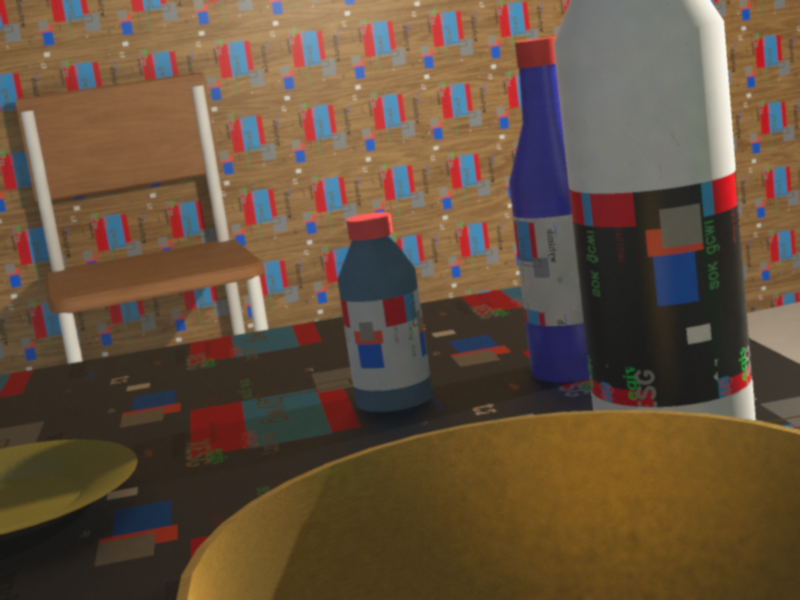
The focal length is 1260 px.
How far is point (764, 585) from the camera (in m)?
0.412
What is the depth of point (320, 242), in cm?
306.7
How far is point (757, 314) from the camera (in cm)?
340.8
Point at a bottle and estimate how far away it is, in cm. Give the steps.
Pixel: (382, 319)
Endpoints: (367, 214), (395, 409)
Span in the image = √((395 - 367)² + (409 - 214)²) = 197 px
Physical span ≈ 13.3 cm
Distance = focal length · physical span / span in the image = 1260 · 13.3 / 197 = 85.1 cm
